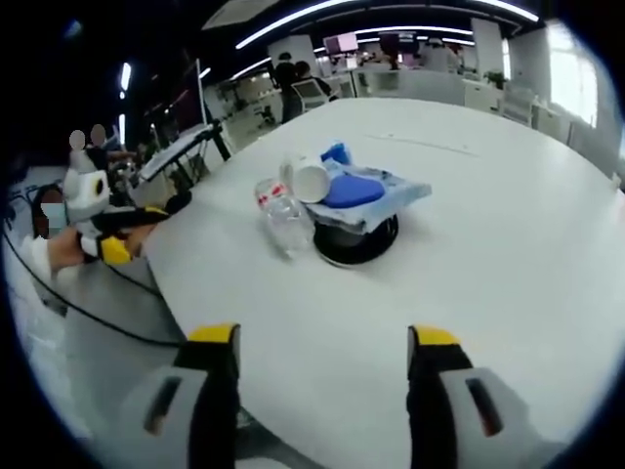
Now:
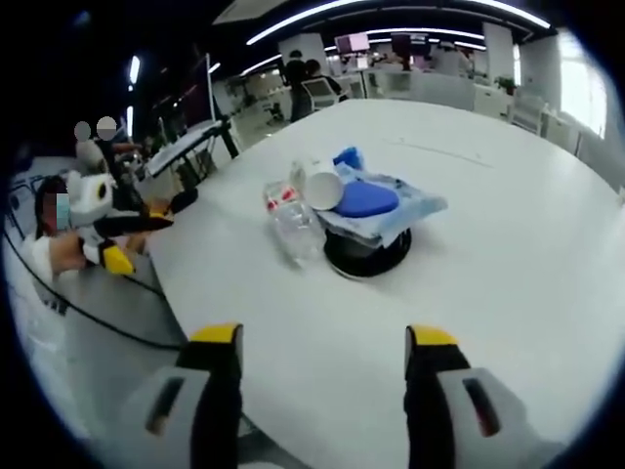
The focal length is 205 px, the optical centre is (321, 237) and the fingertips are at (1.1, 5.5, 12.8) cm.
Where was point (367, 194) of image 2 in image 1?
[354, 186]
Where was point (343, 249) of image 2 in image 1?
[331, 239]
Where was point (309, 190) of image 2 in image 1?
[297, 184]
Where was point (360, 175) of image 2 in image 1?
[348, 169]
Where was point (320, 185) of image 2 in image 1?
[307, 179]
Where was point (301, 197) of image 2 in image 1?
[290, 192]
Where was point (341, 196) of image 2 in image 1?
[328, 189]
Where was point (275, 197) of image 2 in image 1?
[265, 193]
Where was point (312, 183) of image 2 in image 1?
[299, 177]
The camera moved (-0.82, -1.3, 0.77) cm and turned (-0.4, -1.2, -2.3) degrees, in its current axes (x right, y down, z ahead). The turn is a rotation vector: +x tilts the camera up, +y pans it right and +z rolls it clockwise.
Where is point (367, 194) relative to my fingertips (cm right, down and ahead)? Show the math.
In image 1: (354, 186)
Lens distortion: small
Corrected for the turn = (354, 186) rotated by (0.4, 1.2, 2.3) degrees = (361, 186)
Parallax in y = 186 - 194 = -8 px, too small to triangulate
Depth ~ 27.1 cm
Right of the camera ~ 6.3 cm
Down from the camera ~ -5.8 cm
Offset = (right, down, depth) - fingertips = (6.3, -5.8, 27.1) - (1.1, 5.5, 12.8) = (5.2, -11.3, 14.3) cm
Between the fingers? no
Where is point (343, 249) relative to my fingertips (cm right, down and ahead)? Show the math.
In image 1: (331, 239)
Lens distortion: small
Corrected for the turn = (331, 239) rotated by (0.4, 1.2, 2.3) degrees = (335, 238)
Parallax in y = 238 - 249 = -11 px
Pixels from centre = 238 - 237 = 1 px
Depth = (focal length * move down - pixels from centre * move ahead) / parallax = (205 * (-1.3) - 1 * 0.77) / (-11) = (-266.5 - 0.77) / (-11) = -267.27 / (-11) = 24.3 cm
Right of the camera = (x - centre x) * depth / focal length = (343 - 321) * 24.3 / 205 = 2.6 cm
Down from the camera = (y - centre y) * depth / focal length = (249 - 237) * 24.3 / 205 = 1.4 cm
Offset = (right, down, depth) - fingertips = (2.6, 1.4, 24.3) - (1.1, 5.5, 12.8) = (1.5, -4.1, 11.5) cm
Between the fingers? no
